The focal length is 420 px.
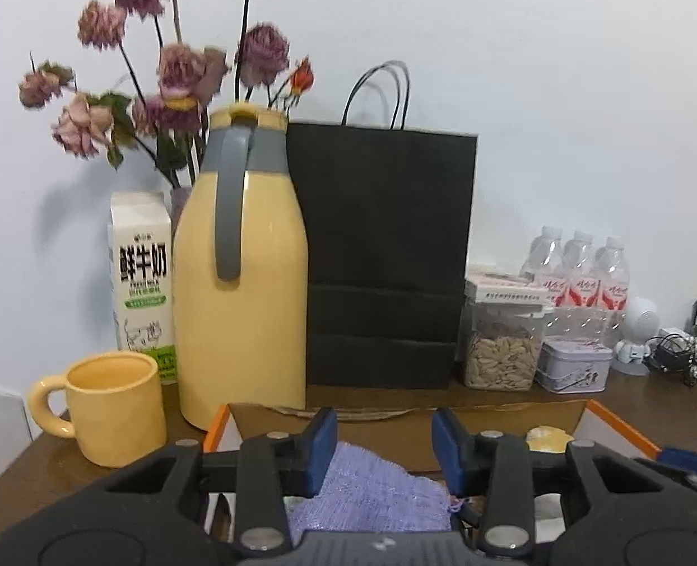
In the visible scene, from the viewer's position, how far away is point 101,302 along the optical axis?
0.622 meters

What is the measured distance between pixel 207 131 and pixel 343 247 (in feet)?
0.710

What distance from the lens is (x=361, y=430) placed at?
322 mm

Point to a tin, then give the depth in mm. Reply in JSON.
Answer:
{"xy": [574, 370], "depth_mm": 509}

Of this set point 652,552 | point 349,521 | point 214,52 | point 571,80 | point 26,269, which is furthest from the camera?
point 26,269

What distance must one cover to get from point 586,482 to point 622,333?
2.270 ft

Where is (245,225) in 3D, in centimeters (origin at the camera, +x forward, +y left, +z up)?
(35.4, 9.0, 5.0)

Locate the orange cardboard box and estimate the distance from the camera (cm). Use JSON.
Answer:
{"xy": [621, 429], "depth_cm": 28.4}

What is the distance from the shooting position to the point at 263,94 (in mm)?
479

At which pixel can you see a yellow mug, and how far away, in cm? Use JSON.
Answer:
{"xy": [108, 407], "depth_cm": 29.6}

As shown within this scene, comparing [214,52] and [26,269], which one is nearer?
[214,52]

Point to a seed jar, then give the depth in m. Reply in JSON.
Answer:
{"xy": [503, 339], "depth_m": 0.509}

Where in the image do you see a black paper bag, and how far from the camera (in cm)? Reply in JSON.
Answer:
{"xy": [383, 260], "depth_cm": 50.9}

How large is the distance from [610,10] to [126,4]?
2.476ft

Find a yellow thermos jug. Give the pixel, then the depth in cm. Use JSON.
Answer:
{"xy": [240, 288], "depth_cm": 35.7}

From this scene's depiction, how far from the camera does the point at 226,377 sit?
14.61 inches

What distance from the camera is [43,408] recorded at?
0.307 metres

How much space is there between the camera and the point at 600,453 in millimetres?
81

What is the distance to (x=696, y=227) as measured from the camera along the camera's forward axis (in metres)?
0.606

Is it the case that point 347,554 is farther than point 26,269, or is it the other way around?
point 26,269

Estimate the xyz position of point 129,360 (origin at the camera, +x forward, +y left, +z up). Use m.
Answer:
(0.372, 0.220, -0.073)

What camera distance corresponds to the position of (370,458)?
0.271 m

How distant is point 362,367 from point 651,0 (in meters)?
0.877
